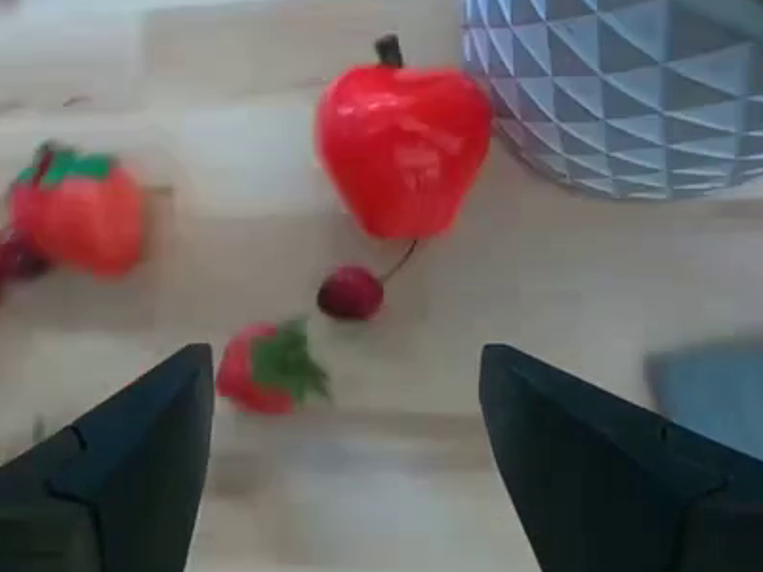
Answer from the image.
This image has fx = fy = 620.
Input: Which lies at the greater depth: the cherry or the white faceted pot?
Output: cherry
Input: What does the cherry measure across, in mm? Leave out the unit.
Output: 24
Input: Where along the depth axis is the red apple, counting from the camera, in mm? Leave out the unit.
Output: 188
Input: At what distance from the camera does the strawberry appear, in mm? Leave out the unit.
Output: 211
